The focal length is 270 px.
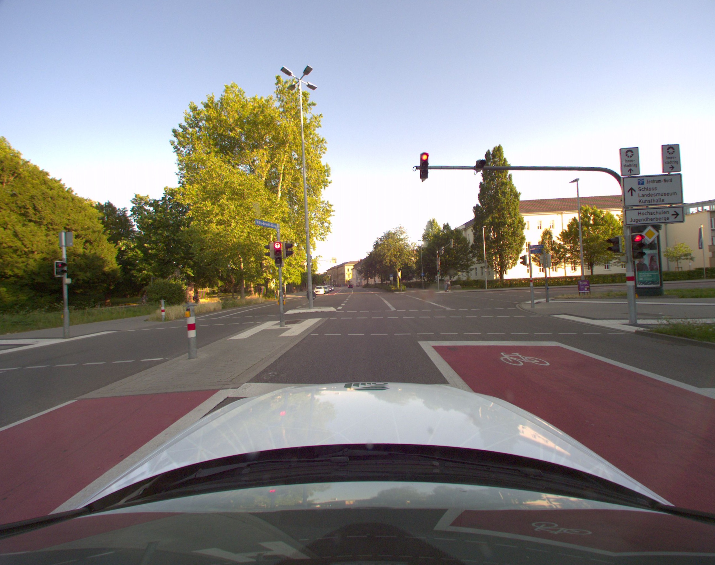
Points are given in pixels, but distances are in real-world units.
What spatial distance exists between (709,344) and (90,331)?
22.0m

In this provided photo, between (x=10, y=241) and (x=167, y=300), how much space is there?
1242cm

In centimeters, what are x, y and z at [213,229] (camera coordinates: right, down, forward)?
(-1365, -467, 2460)

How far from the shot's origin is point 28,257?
2453cm

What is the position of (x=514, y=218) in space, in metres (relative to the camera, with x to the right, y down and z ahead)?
(21.43, -8.62, 37.71)

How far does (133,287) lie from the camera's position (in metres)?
45.8

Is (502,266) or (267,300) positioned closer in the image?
(267,300)

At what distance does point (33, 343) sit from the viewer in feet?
33.2

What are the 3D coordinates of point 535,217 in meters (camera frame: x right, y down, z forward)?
(33.21, -12.09, 51.40)

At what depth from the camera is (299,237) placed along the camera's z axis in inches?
1561

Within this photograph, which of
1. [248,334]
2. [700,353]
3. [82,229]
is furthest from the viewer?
[82,229]

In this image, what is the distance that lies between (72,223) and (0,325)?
790 inches

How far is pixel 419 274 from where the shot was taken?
5350 cm

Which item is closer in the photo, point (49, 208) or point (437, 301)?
point (437, 301)

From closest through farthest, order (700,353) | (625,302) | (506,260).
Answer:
(700,353) < (625,302) < (506,260)

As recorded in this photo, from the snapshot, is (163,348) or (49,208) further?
(49,208)

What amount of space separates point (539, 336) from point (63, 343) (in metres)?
16.5

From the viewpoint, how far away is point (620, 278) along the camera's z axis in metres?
35.6

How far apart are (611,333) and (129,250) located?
177 feet

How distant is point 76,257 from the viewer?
29.5 meters

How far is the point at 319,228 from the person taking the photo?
40916mm

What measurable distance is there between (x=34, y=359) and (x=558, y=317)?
57.8 feet

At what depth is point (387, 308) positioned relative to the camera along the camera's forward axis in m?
16.2
